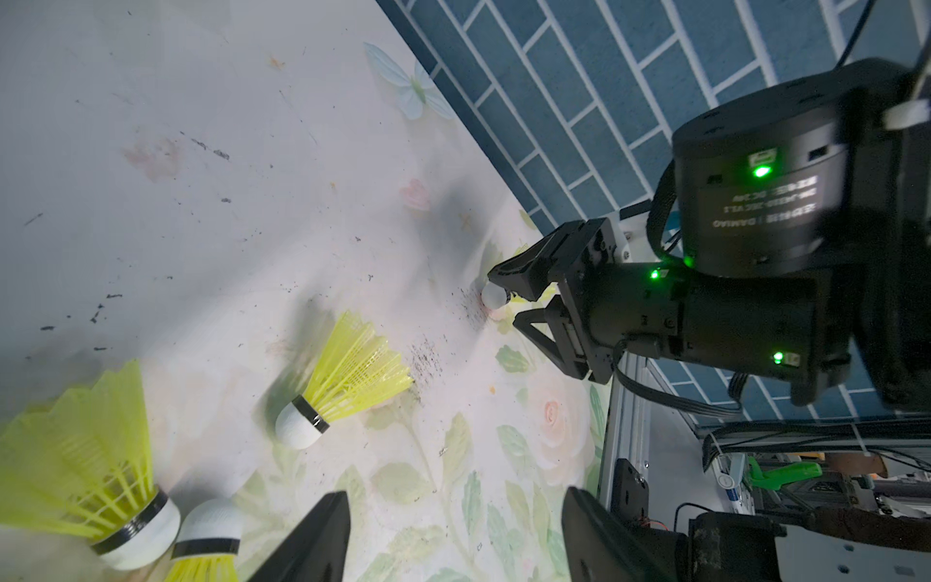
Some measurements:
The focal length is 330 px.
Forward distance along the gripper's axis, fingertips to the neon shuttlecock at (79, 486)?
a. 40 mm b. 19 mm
b.
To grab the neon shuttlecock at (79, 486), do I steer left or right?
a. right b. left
b.
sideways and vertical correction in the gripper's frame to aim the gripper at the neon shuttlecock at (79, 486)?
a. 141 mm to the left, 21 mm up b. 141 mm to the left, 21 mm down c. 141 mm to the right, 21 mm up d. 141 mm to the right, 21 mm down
b.
